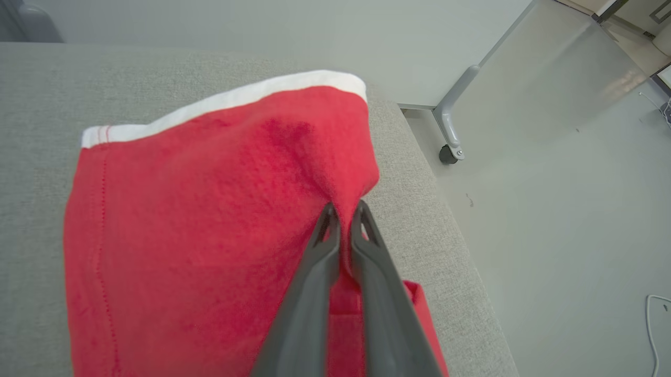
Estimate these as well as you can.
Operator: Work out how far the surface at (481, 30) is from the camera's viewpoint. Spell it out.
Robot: Sixty-five centimetres
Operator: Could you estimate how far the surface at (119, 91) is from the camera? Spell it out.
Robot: Twenty-one centimetres
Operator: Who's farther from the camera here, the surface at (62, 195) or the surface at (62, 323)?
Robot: The surface at (62, 195)
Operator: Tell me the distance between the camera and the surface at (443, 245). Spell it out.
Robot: Twenty-five centimetres
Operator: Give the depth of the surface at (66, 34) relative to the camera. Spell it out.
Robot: Forty-three centimetres
